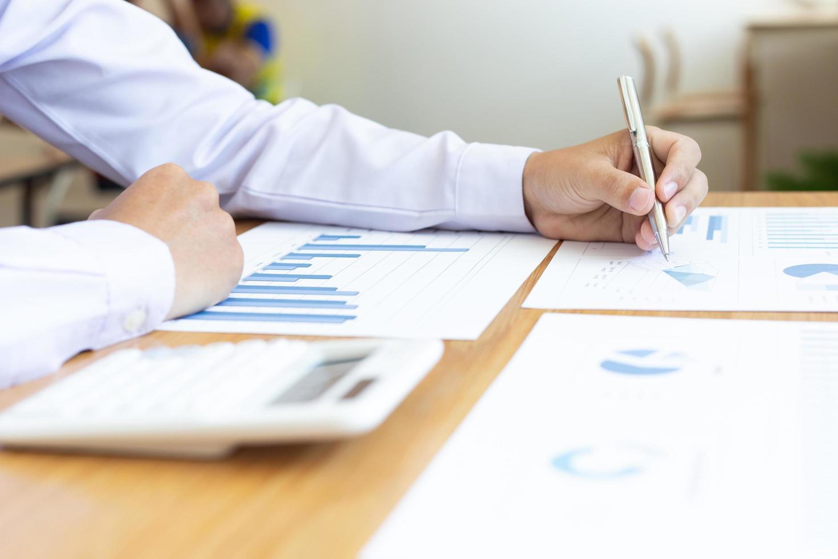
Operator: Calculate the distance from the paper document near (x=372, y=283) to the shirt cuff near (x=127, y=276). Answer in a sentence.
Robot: The paper document near (x=372, y=283) and the shirt cuff near (x=127, y=276) sit about 6.4 inches from each other.
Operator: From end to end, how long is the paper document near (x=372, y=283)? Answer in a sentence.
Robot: The estimated length of the paper document near (x=372, y=283) is 10.1 inches.
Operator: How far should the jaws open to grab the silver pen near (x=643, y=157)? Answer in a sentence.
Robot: The estimated width of the silver pen near (x=643, y=157) is 0.4 inches.
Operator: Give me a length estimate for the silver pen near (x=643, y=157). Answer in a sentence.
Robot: The real-world length of the silver pen near (x=643, y=157) comes to approximately 5.1 inches.
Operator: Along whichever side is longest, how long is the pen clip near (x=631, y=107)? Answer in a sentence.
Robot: Measured end to end, the pen clip near (x=631, y=107) is approximately 1.8 inches.
